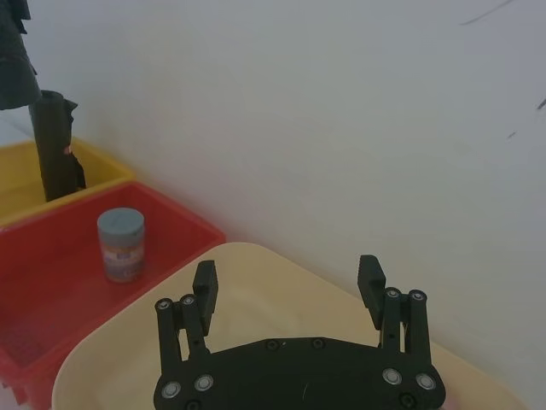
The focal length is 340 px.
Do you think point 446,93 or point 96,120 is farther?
point 96,120

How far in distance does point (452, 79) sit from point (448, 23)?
40mm

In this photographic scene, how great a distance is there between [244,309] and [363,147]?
0.23 meters

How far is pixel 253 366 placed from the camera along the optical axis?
0.348 ft

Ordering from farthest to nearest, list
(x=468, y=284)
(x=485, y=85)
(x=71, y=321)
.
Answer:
1. (x=71, y=321)
2. (x=468, y=284)
3. (x=485, y=85)

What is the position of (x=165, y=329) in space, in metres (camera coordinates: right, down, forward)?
(-0.045, 0.051, 0.138)

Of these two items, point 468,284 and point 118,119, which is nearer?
point 468,284

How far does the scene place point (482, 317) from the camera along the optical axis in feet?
1.03

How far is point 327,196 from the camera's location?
1.173 ft

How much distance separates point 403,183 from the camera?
1.005 ft

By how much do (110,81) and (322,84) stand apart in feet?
1.10

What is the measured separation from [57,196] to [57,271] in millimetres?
128

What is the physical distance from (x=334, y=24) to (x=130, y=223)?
0.29m

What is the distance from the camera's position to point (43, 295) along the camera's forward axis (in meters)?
0.37

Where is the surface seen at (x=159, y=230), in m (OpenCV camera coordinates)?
(-0.155, 0.034, 0.454)

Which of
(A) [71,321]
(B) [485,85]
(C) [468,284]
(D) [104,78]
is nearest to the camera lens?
(B) [485,85]

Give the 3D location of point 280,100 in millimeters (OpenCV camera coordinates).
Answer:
(6, -108, 348)

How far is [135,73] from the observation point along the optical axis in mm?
451

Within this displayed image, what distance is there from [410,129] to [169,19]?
0.30m

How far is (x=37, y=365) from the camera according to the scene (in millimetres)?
244

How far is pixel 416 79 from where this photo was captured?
0.27 metres

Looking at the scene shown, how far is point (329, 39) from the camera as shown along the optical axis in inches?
11.74
